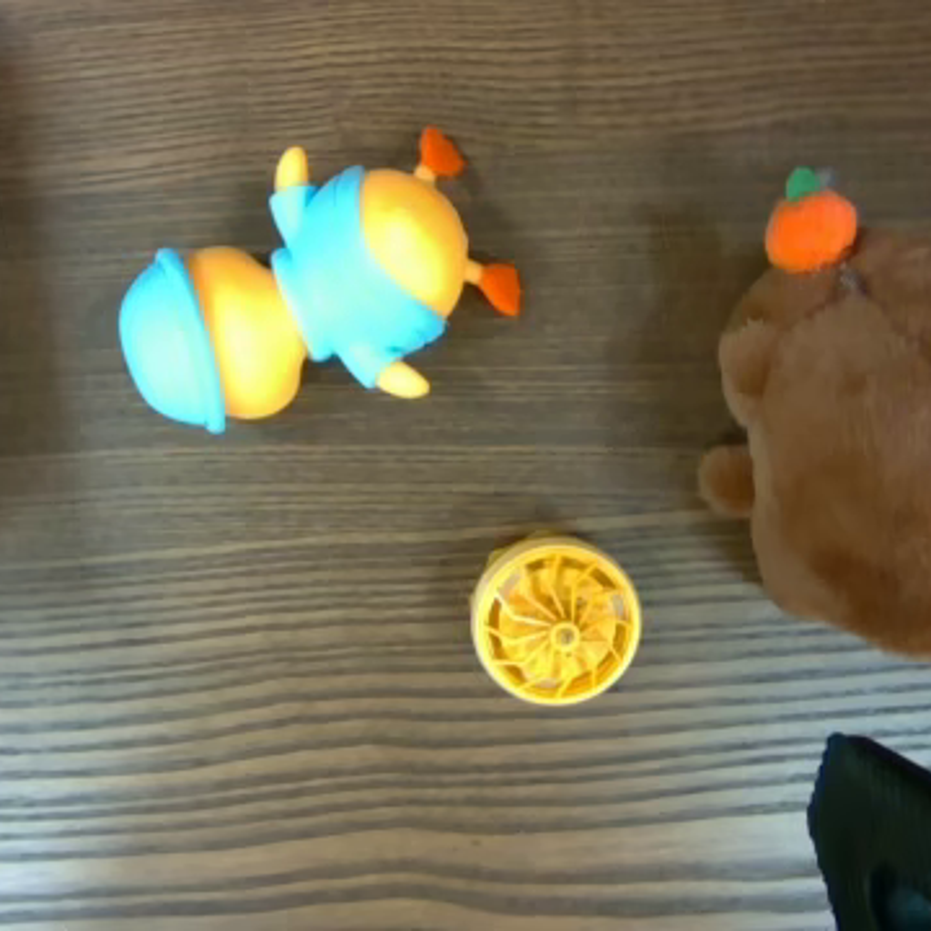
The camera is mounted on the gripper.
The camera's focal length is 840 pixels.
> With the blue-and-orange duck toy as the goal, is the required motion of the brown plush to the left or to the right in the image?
left
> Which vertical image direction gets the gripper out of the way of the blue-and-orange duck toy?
down
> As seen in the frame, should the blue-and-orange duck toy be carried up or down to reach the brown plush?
down
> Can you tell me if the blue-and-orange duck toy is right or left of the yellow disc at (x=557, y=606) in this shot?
left
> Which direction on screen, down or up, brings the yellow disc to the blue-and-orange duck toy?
up
